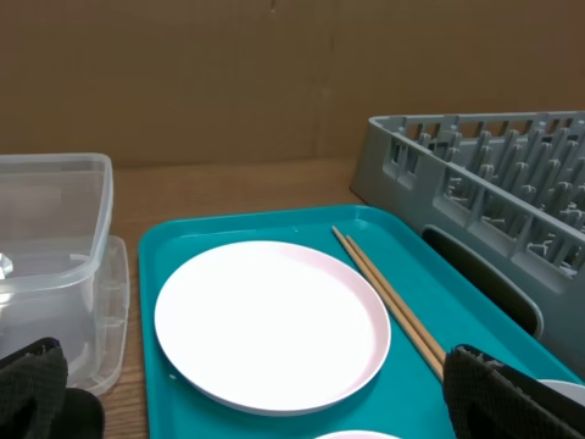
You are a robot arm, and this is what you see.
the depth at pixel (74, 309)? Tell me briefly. Approximately 8.6 inches.
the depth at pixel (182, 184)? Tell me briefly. Approximately 21.4 inches.
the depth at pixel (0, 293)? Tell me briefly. Approximately 7.5 inches.
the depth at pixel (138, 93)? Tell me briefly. Approximately 20.8 inches.
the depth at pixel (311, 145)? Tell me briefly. Approximately 26.0 inches.
